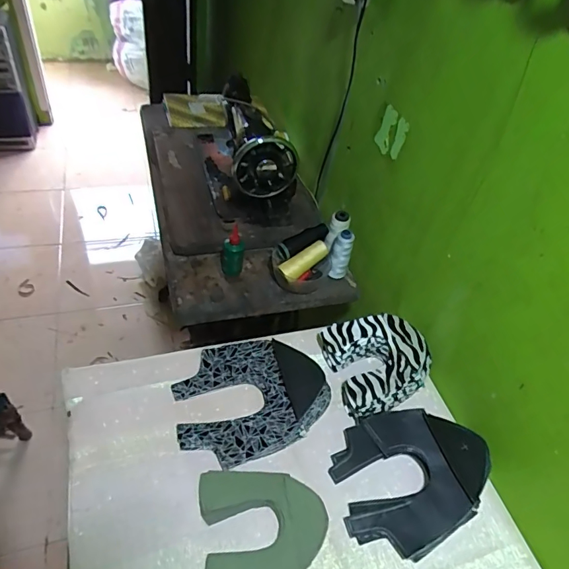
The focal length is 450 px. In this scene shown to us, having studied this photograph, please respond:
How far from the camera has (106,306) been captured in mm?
1746

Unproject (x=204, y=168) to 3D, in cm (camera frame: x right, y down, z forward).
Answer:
(-20.5, -29.7, 115.0)

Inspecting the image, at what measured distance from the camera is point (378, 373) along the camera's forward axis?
0.745 metres

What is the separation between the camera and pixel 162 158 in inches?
44.63

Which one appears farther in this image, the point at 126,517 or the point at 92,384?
the point at 92,384

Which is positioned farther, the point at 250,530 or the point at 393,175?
the point at 393,175

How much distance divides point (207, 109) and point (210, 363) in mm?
815

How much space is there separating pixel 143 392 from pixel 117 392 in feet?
0.126

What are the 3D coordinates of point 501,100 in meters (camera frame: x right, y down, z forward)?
(0.281, -0.238, 0.580)

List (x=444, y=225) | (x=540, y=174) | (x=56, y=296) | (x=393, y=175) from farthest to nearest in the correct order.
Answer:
1. (x=56, y=296)
2. (x=393, y=175)
3. (x=444, y=225)
4. (x=540, y=174)

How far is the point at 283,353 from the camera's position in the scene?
2.469 ft

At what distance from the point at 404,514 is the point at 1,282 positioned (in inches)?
65.80

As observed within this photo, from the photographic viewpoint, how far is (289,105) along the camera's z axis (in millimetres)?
1322

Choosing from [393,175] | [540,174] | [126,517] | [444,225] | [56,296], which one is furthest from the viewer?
[56,296]

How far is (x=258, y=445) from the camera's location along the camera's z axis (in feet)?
2.182

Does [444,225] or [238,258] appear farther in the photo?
[238,258]

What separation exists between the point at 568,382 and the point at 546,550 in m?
0.250

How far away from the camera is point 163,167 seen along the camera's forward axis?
1111 mm

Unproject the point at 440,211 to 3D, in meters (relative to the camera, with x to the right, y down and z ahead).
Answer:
(0.262, -0.122, 0.754)

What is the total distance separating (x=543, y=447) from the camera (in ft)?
1.961

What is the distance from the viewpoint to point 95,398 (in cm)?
70.0

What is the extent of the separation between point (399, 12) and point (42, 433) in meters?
1.436

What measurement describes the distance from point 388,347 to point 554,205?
0.357 metres
